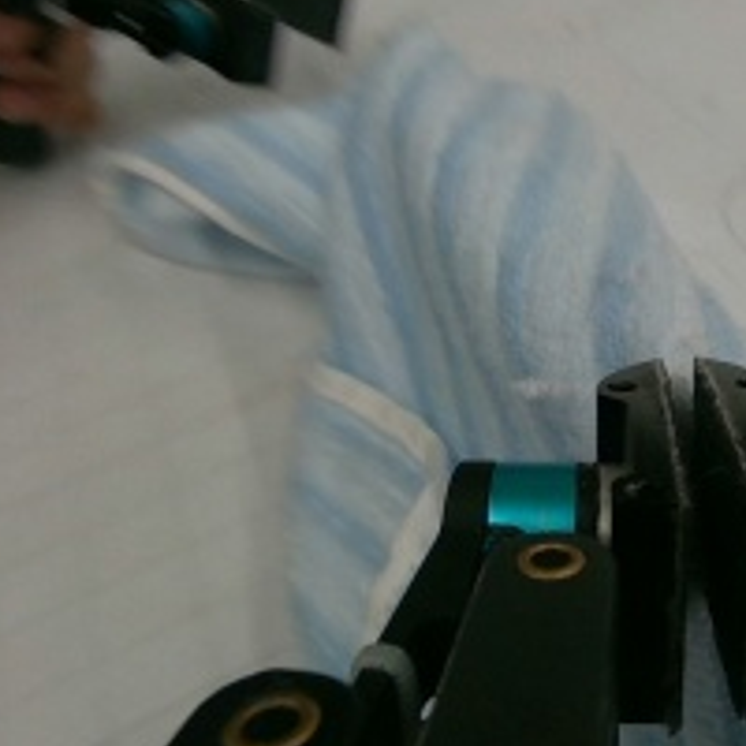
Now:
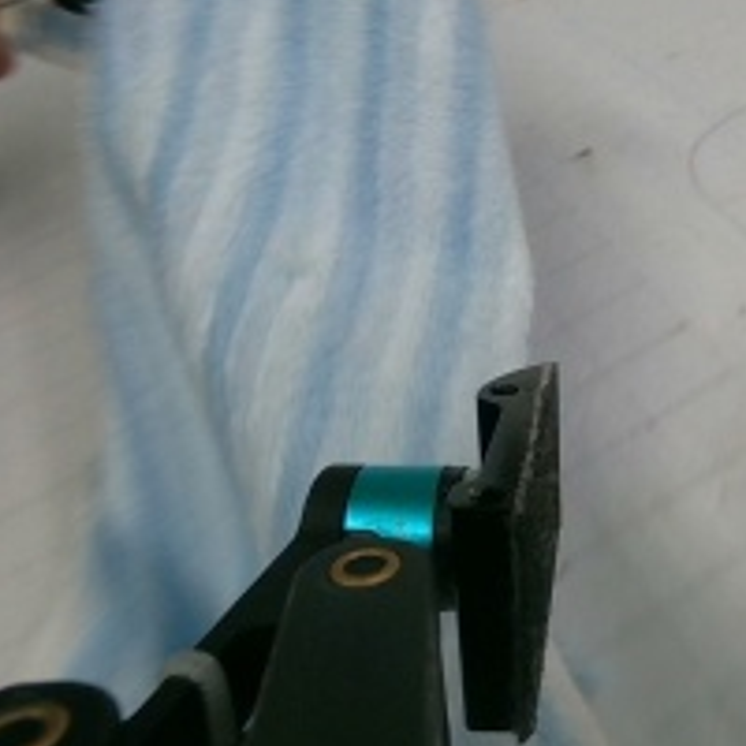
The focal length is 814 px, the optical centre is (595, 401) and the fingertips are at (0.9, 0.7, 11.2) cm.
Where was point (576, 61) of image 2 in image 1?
[621, 99]
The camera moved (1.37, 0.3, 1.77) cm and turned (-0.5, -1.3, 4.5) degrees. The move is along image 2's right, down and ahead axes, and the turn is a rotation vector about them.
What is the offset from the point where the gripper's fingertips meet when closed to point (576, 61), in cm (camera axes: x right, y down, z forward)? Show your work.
Same point in image 1: (621, 99)
Lens distortion: small
Without the rotation = (621, 99) rotated by (0.5, 1.3, -4.5) degrees = (615, 89)
Disparity in x = 615 − 576 = 39 px
Pixels from centre = 615 − 595 = 20 px
Depth = (focal length × move right − pixels from centre × move ahead) / disparity = (814 × 1.37 − 20 × 1.77) / 39 = (1115.18 − 35.4) / 39 = 1079.78 / 39 = 27.7 cm
Right of the camera = (x − centre x) × depth / focal length = (576 − 595) × 27.7 / 814 = -0.6 cm
Down from the camera = (y − centre y) × depth / focal length = (61 − 401) × 27.7 / 814 = -11.6 cm
From the fingertips = (right, down, depth) − fingertips = (-0.6, -11.6, 27.7) − (0.9, 0.7, 11.2) = (-1.5, -12.3, 16.5) cm
Between the fingers? no
